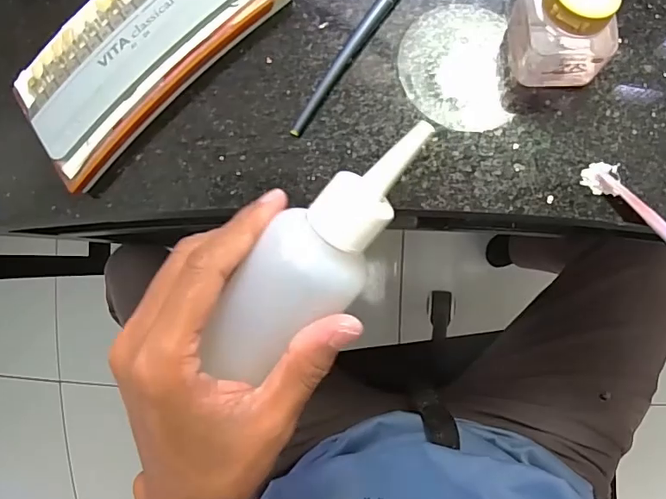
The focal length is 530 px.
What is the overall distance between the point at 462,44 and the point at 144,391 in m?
0.216

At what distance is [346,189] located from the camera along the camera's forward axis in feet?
0.648

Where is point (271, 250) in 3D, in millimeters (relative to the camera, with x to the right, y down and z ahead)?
(-24, 0, 203)

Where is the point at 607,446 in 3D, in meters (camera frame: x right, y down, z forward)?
(0.269, 0.192, 0.447)

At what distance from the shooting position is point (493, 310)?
38.75 inches

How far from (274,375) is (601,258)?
0.457 meters

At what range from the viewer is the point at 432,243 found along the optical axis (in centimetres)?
97.8

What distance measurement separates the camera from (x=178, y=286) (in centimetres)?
19.4

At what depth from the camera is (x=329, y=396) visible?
0.613 m

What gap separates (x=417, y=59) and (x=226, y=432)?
7.72 inches

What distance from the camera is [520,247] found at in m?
0.849

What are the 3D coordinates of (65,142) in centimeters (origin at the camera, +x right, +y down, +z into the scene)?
(-14.5, -6.2, 25.6)

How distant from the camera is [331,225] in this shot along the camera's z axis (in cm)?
19.8

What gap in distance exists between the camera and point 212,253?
0.200 meters

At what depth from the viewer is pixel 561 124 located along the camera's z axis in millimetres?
244
